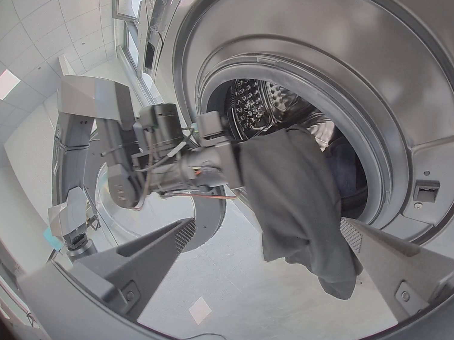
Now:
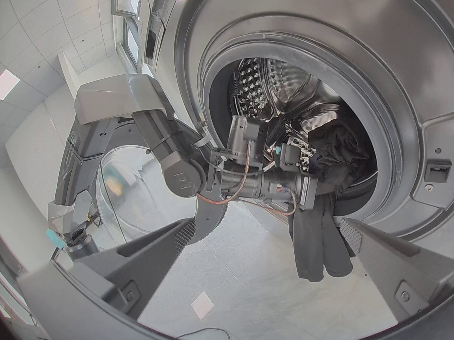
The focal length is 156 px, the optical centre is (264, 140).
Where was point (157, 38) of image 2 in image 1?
[156, 50]
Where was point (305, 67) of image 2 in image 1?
[297, 91]
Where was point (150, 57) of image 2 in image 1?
[149, 67]
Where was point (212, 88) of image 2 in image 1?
[210, 102]
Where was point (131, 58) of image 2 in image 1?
[131, 62]
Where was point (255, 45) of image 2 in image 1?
[249, 67]
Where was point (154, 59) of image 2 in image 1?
[153, 69]
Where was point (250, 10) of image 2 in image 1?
[245, 32]
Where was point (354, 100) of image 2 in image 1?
[344, 125]
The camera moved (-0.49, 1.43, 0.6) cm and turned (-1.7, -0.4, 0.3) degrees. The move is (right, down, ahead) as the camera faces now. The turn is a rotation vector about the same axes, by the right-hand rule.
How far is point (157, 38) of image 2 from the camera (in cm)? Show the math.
In image 1: (156, 50)
Lens distortion: too large to triangulate
Depth by eye ≈ 21.6 cm
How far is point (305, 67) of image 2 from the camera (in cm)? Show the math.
In image 1: (297, 91)
Lens distortion: too large to triangulate
Depth by eye ≈ 11.4 cm
